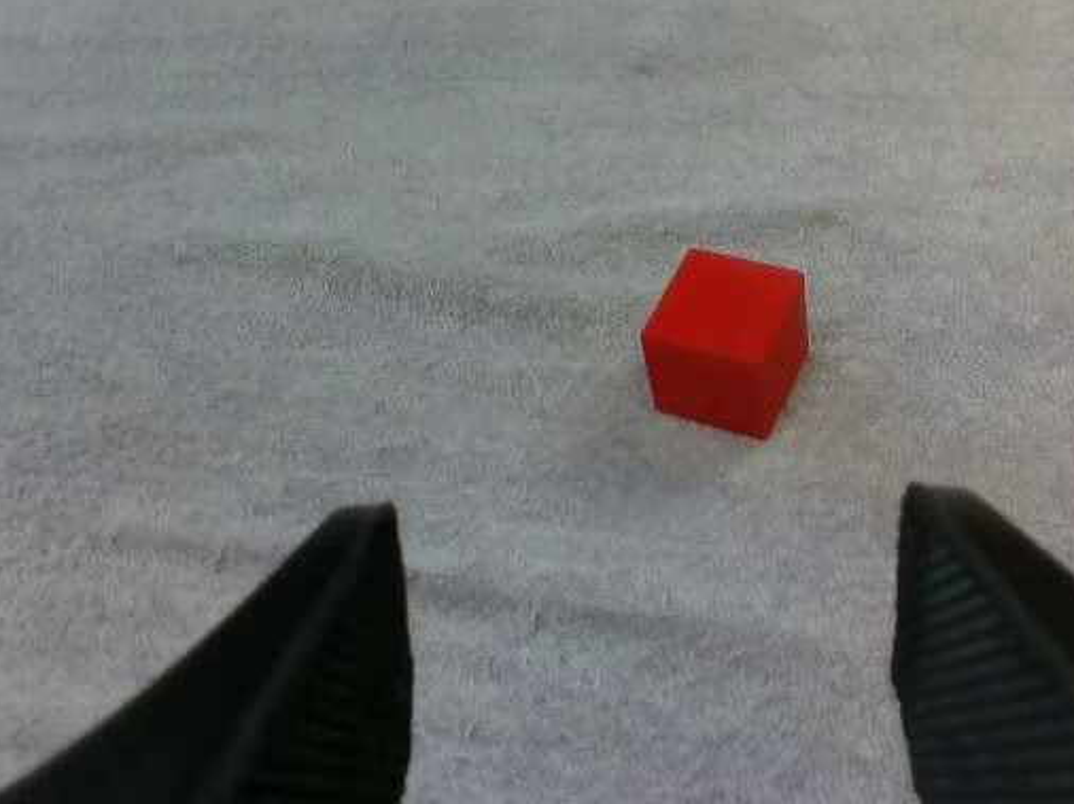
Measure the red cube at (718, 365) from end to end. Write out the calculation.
Real size ~ 5.4 cm
Endpoints: (703, 423), (748, 259)
Size in the image = sqrt((748 - 703)**2 + (423 - 259)**2) = 170 px
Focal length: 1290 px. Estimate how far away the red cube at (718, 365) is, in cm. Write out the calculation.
Depth = focal length * real size / size in the image = 1290 * 5.4 / 170 = 41.0 cm
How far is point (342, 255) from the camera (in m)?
0.50
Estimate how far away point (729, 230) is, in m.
0.48
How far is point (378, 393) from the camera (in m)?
0.45
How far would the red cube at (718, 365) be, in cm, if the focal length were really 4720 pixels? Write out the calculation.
Depth = focal length * real size / size in the image = 4720 * 5.4 / 170 = 149.9 cm
